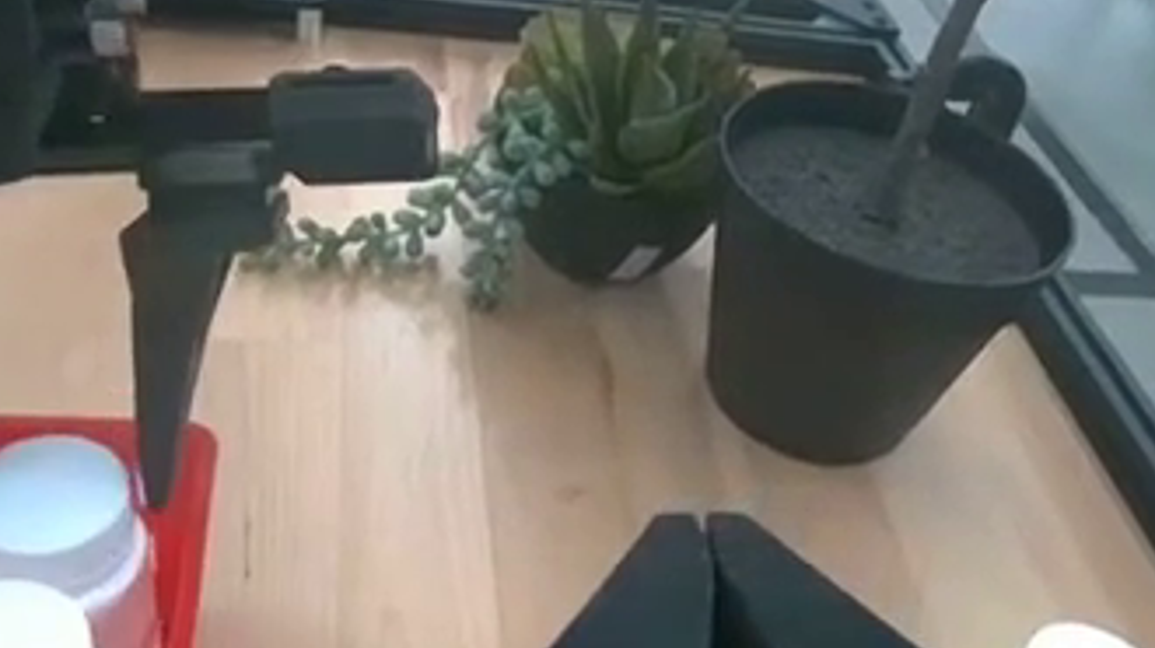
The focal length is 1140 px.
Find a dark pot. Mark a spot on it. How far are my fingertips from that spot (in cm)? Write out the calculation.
Where the fingertips would meet: at (694, 603), depth: about 10.9 cm
Dark pot: at (607, 239), depth: about 43.8 cm
Ahead = object depth - fingertip depth = 43.8 - 10.9 = 32.9 cm
Right of the fingertips: about -0.2 cm
Down from the fingertips: about -8.4 cm
Total distance = sqrt(ahead^2 + right^2 + down^2) = sqrt(32.9^2 + (-0.2)^2 + (-8.4)^2) = 34.0 cm
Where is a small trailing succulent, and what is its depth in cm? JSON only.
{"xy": [614, 99], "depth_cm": 40.5}
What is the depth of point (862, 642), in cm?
7.9
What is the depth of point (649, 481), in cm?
39.4
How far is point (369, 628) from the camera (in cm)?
33.2
